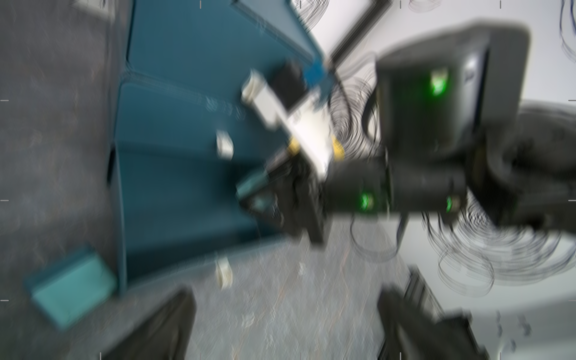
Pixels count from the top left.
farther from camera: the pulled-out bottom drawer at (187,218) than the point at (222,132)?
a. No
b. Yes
b

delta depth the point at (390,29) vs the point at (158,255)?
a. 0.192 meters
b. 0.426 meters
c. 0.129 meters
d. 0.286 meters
b

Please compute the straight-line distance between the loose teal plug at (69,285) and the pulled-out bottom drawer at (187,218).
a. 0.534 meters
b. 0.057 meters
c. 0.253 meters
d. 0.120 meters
d

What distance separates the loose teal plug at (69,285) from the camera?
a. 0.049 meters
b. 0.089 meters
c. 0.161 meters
c

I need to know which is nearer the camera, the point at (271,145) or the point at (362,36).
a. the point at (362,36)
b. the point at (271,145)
b

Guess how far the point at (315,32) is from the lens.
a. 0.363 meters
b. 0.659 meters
b

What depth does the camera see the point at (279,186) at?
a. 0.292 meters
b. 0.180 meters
b

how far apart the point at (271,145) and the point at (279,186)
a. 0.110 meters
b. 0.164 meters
a

